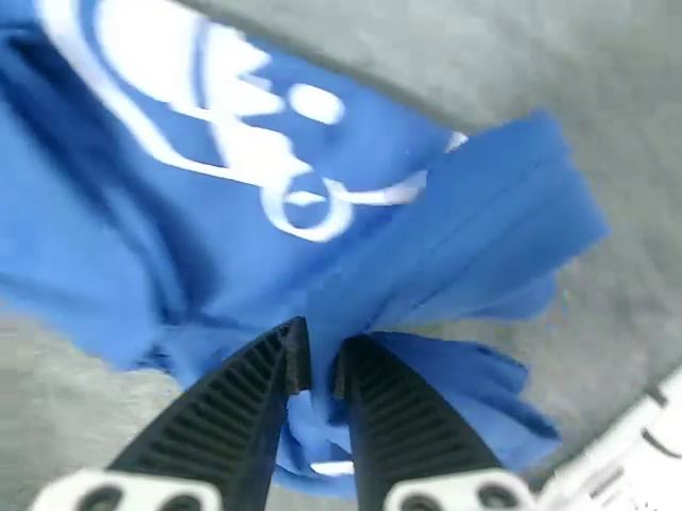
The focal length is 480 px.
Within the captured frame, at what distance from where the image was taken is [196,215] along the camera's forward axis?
175mm

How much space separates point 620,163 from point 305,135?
0.366 ft

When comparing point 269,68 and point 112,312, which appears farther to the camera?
point 112,312

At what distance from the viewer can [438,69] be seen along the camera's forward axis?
6.27 inches

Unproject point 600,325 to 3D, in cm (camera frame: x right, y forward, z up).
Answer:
(10.2, 19.8, -2.8)

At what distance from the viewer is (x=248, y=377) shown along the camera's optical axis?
0.107 m

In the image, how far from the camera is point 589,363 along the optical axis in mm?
206

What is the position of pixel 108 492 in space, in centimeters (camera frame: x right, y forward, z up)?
(-3.6, 7.2, -3.5)

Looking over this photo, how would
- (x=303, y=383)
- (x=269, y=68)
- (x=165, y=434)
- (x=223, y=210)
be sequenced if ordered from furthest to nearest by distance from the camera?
(x=223, y=210)
(x=269, y=68)
(x=303, y=383)
(x=165, y=434)

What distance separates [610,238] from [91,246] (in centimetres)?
18.8

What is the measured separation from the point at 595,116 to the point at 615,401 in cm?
12.8

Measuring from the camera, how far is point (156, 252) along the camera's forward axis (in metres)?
0.171

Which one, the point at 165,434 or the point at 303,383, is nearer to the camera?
the point at 165,434

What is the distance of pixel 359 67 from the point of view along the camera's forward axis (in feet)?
0.522

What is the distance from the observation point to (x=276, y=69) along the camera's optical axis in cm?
15.0

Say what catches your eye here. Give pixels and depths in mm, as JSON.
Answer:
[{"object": "blue shirt", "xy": [321, 213], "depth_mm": 174}]

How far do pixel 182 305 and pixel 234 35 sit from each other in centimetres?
9.8

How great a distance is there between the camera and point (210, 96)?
0.154 m
